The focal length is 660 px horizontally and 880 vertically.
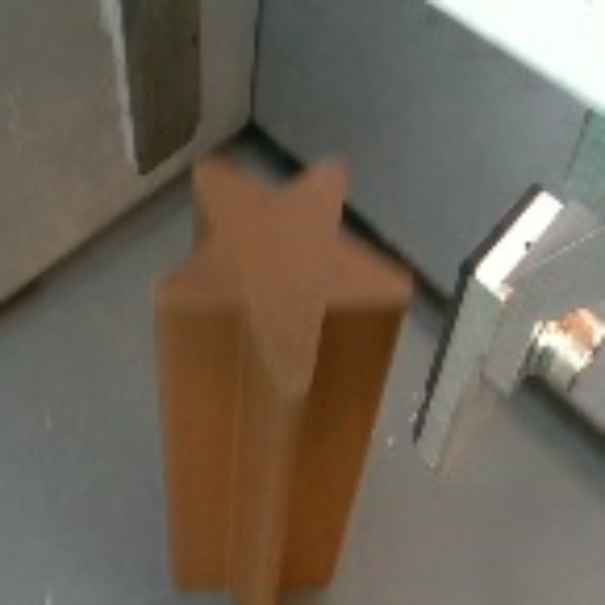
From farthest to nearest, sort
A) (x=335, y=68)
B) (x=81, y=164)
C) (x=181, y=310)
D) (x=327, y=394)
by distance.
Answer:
(x=335, y=68) > (x=81, y=164) > (x=327, y=394) > (x=181, y=310)

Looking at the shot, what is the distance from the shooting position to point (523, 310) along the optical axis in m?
0.111

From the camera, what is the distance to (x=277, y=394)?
12.5cm

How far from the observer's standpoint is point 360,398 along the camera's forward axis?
156 millimetres

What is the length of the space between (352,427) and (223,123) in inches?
7.27

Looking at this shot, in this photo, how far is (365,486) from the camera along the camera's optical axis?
232 mm

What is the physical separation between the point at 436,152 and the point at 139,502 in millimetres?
161

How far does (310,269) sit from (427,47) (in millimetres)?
171

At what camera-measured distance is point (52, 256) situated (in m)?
0.259

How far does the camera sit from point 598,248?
3.97 inches

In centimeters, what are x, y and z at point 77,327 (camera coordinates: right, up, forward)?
(-8.9, -0.7, 25.3)

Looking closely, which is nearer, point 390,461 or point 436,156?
point 390,461

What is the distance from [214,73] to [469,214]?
125 millimetres

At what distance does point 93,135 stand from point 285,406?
182mm

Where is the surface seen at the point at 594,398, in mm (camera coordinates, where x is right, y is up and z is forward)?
(106, -27, 246)

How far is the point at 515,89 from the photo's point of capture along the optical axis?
0.272 metres

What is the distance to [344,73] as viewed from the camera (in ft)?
0.991

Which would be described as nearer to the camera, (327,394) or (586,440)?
(327,394)

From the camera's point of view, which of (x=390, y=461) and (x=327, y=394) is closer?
(x=327, y=394)

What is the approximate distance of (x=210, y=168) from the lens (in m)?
0.153

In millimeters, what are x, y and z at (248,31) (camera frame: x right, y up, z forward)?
(-26, 96, 320)

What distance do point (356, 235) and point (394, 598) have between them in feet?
0.431

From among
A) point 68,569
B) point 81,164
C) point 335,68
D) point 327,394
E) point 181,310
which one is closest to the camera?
point 181,310
